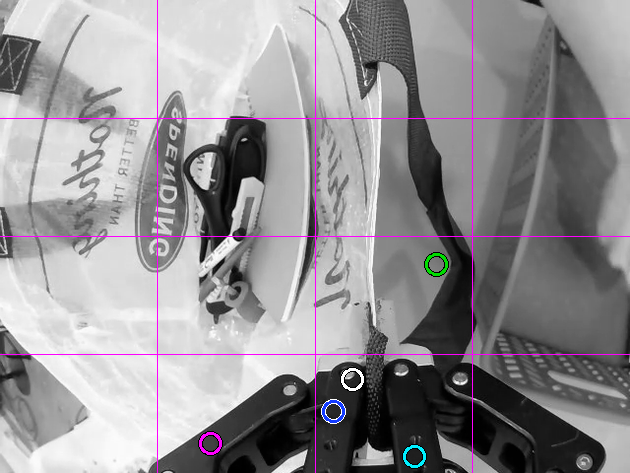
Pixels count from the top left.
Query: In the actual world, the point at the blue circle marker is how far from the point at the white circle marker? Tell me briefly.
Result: Somewhere around 1.6 centimeters.
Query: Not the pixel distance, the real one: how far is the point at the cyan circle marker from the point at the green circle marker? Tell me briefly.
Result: Approximately 25.2 centimeters.
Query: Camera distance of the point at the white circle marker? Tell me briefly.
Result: Depth: 10.2 centimeters.
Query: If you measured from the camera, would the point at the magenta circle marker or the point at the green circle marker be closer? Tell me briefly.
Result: Should be the point at the magenta circle marker.
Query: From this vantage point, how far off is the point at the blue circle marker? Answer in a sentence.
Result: The point at the blue circle marker sits about 8.8 centimeters away.
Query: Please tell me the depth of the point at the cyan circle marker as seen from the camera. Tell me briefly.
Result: Around 6.8 centimeters.
